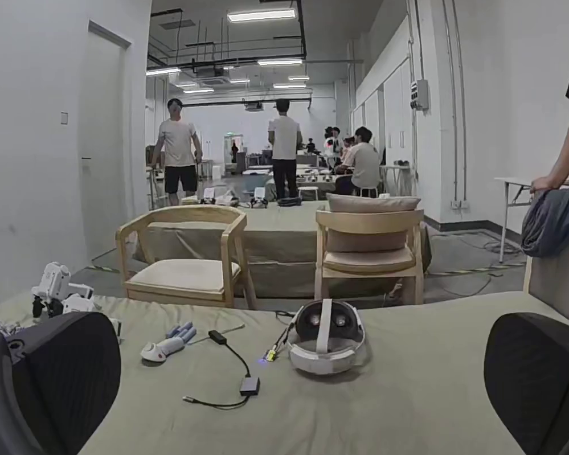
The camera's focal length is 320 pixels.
- the surface at (71,115) z distance from camera: 2.31 metres
- how much farther the surface at (245,102) is than the surface at (253,213): 4.24 metres
- dist the surface at (71,115) to the surface at (245,102): 5.03 metres
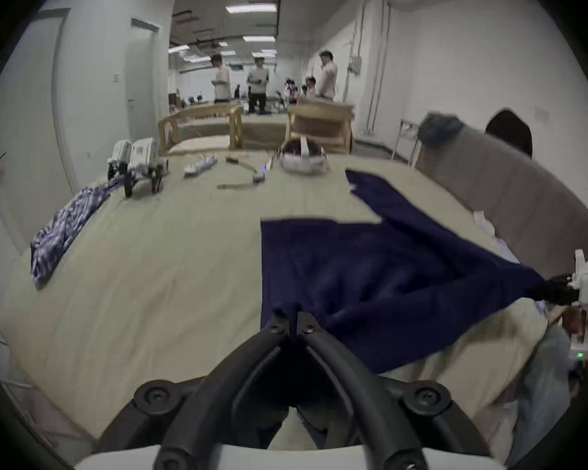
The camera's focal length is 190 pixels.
- the surface at (324,179) z distance from camera: 0.68 metres
- how much farther the surface at (370,92) is than the surface at (228,194): 2.25 metres
- dist the surface at (228,194) to the surface at (370,92): 3.75 metres
